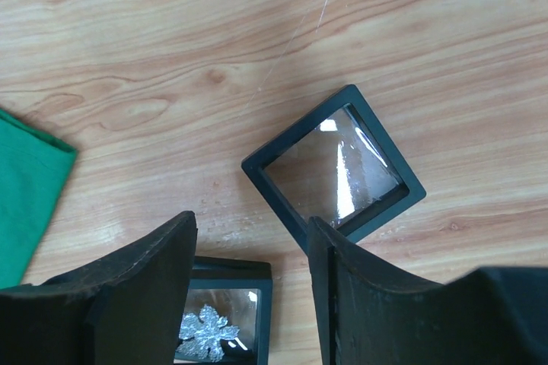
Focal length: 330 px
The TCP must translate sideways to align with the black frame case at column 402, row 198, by 7.7 cm right.
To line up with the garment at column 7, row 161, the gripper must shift left.
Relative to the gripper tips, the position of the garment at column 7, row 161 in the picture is higher.
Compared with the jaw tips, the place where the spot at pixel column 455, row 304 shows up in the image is lower.
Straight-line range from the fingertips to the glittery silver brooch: 8.7 cm.
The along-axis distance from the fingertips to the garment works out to 5.2 cm.
